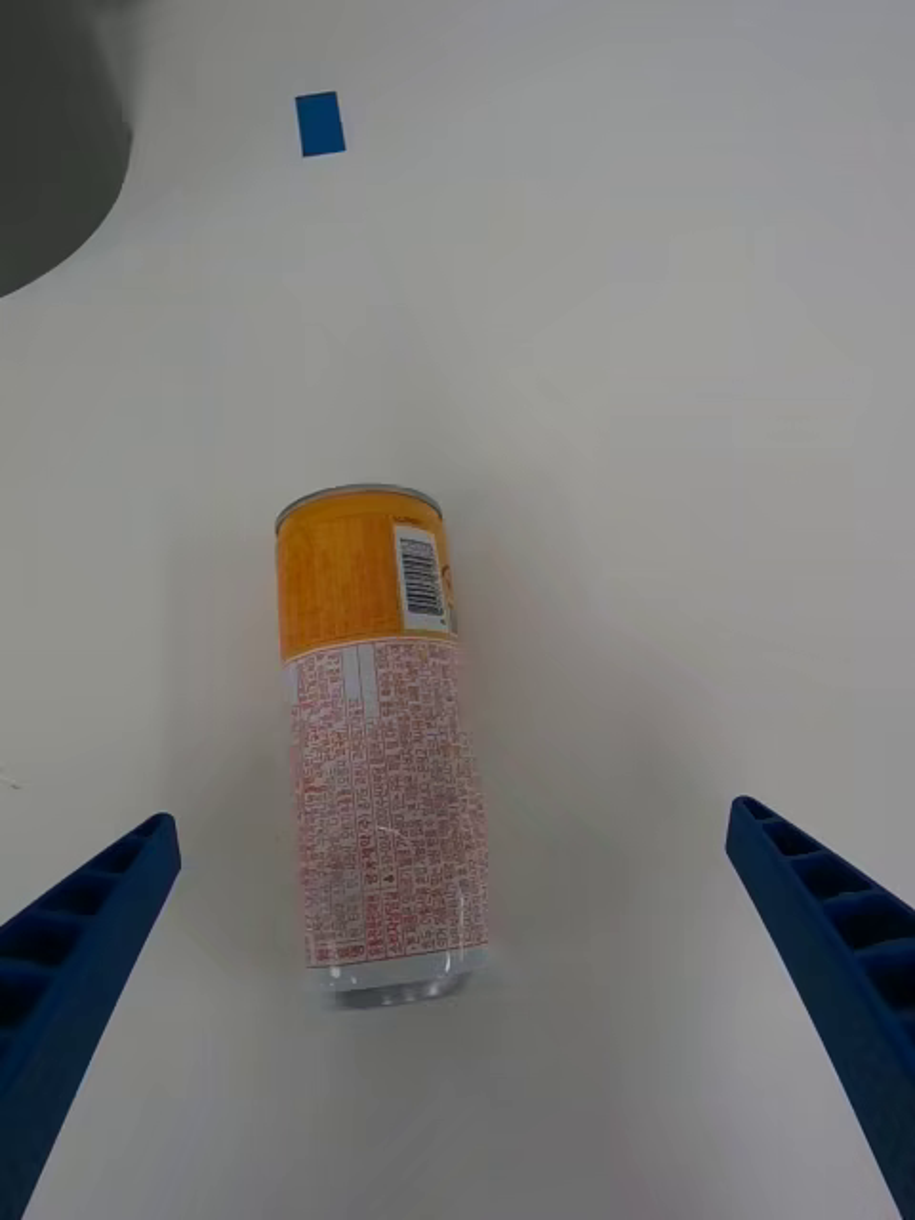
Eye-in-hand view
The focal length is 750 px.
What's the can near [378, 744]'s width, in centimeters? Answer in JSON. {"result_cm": 4.6}
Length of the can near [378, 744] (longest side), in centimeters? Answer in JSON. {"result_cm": 13.2}
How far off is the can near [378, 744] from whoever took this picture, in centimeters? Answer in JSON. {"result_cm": 18.8}
